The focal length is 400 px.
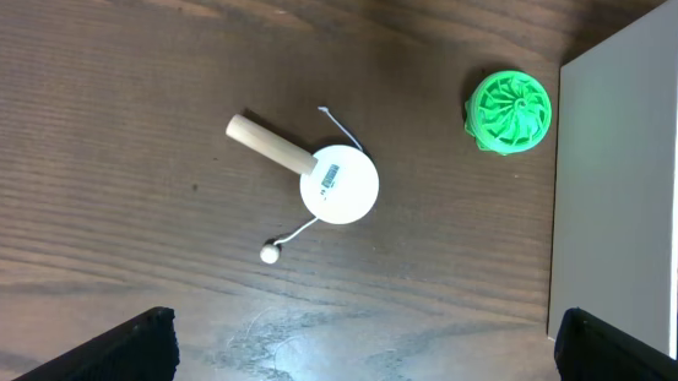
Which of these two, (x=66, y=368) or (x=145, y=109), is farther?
(x=145, y=109)

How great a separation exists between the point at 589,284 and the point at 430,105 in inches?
5.75

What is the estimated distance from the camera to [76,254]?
262 mm

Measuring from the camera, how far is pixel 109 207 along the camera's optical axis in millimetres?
263

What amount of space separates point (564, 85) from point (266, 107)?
0.20 meters

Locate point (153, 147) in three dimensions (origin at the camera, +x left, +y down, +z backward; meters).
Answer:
(0.120, -0.028, -0.265)

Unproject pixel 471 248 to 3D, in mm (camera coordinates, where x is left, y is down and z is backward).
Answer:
(-89, 39, -262)

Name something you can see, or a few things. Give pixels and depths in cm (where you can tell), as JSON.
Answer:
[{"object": "ball", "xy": [510, 113], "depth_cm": 23.9}, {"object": "string", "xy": [299, 229]}, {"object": "container wall", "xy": [614, 178], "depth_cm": 20.6}]

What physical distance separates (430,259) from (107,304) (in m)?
0.21

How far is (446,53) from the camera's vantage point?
268 mm

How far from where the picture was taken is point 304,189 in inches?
9.99

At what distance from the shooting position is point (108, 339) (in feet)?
0.26

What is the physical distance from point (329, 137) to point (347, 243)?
2.78 inches

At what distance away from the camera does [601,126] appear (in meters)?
0.22

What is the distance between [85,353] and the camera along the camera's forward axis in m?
0.07

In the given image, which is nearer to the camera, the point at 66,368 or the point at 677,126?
the point at 66,368

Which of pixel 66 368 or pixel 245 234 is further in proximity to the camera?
pixel 245 234

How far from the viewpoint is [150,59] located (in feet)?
0.88
